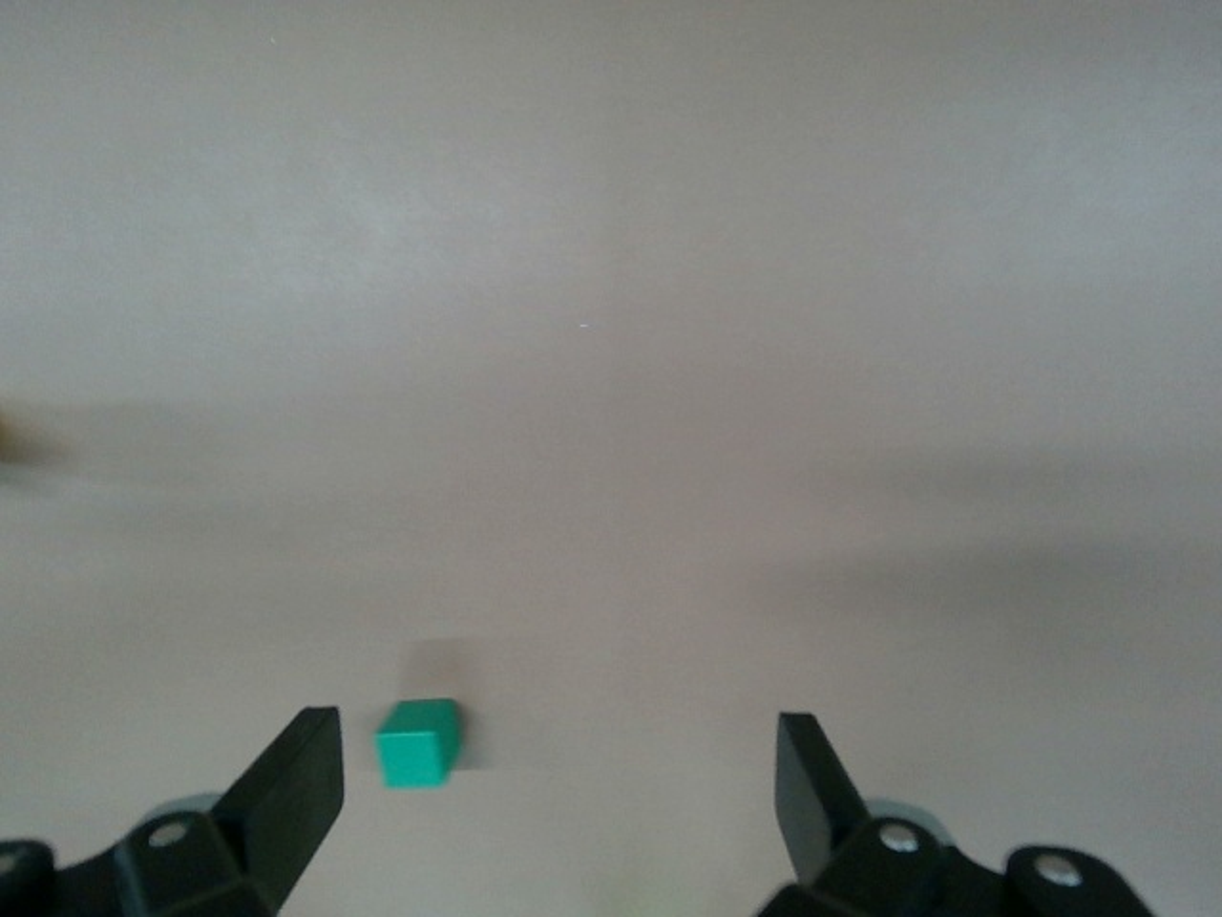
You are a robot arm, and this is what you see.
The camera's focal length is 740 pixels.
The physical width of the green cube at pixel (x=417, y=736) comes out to 6.6 centimeters.
